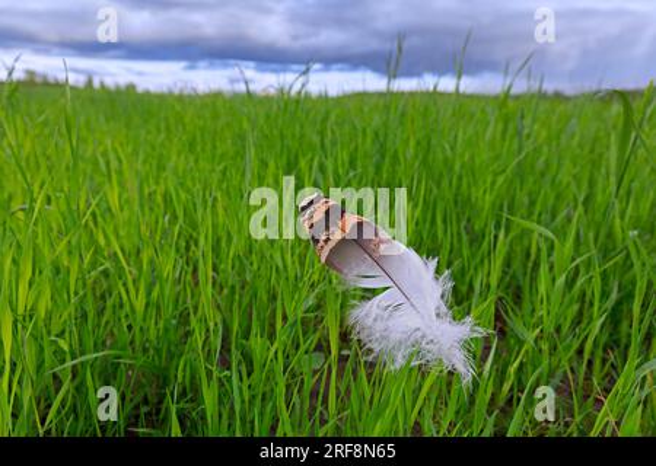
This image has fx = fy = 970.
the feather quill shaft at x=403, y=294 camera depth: 27.9cm.
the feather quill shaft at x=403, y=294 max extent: 7.0cm.
